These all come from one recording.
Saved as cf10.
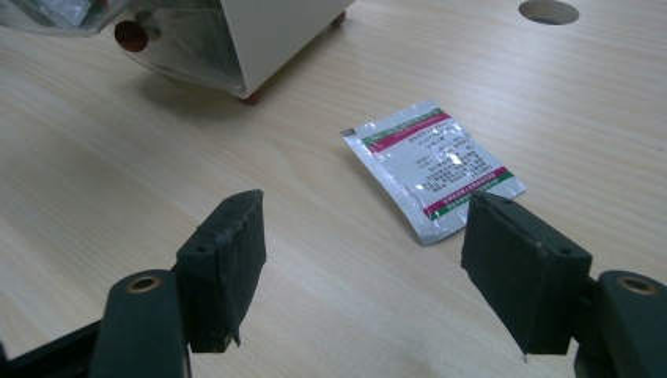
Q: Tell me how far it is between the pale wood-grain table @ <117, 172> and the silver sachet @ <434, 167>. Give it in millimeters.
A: That's roughly 192 millimeters.
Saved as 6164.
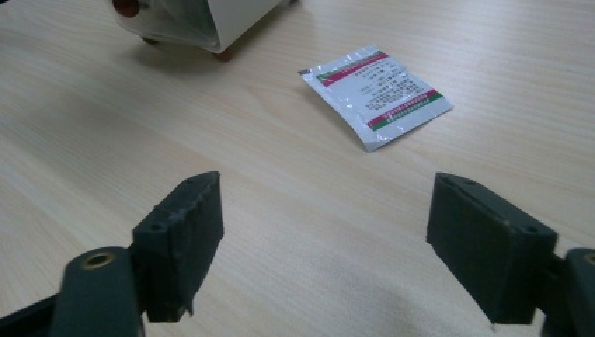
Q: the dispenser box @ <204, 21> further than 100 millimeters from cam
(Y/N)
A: Y
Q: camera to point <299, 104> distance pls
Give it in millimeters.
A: The depth is 217 millimeters.
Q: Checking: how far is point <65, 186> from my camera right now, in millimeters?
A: Depth: 193 millimeters.
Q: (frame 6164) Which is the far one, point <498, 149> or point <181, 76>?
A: Point <181, 76>, it's more distant.
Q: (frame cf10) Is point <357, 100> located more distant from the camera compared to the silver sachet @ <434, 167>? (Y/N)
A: Y
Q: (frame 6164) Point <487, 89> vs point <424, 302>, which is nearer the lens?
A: Point <424, 302> is closer.
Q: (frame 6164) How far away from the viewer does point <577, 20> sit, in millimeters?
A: That's 244 millimeters.
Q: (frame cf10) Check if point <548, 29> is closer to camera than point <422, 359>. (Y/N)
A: N
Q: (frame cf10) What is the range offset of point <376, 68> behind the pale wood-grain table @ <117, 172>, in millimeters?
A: Roughly 50 millimeters farther from the camera.
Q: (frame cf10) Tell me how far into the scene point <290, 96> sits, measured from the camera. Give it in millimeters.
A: Approximately 246 millimeters.
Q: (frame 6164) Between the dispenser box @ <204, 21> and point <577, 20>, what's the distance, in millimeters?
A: Looks like 295 millimeters.
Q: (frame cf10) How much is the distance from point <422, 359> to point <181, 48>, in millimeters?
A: My estimate is 211 millimeters.
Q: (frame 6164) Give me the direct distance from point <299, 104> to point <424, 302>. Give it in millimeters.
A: About 144 millimeters, straight-line.
